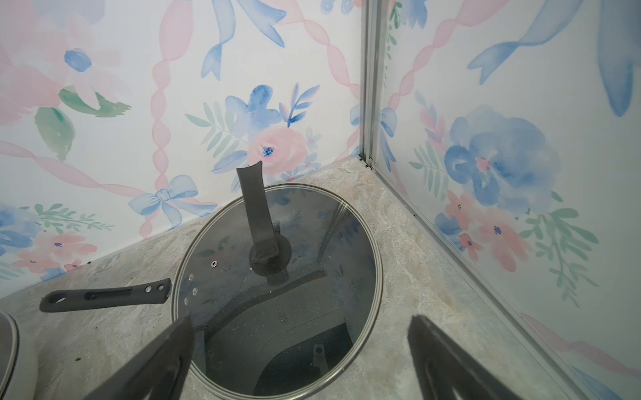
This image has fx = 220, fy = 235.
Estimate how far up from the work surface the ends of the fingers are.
Roughly 293 mm.

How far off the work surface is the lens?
Roughly 396 mm.

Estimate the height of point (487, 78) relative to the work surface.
Roughly 251 mm.

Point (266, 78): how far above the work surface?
Roughly 240 mm.

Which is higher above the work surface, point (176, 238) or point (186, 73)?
Point (186, 73).

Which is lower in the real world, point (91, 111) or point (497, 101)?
Point (497, 101).

